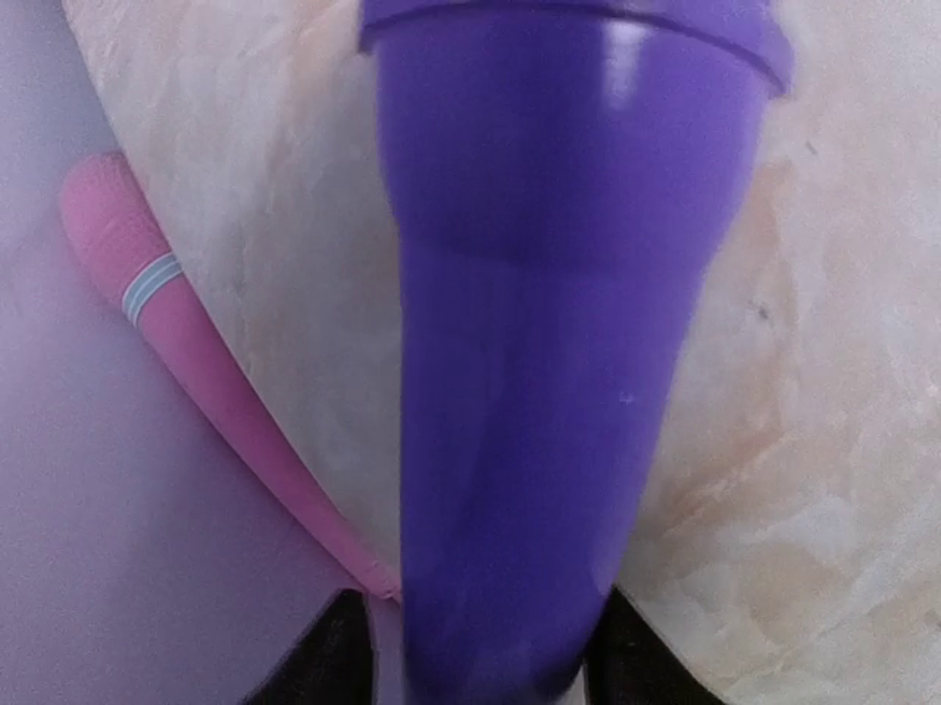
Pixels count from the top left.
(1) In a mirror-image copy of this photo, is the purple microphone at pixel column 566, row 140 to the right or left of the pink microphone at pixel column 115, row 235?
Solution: left
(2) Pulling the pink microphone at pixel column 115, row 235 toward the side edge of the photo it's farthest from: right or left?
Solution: right
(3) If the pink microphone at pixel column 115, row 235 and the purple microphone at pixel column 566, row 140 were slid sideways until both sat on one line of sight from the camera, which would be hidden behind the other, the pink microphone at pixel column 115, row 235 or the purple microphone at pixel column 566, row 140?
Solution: the pink microphone
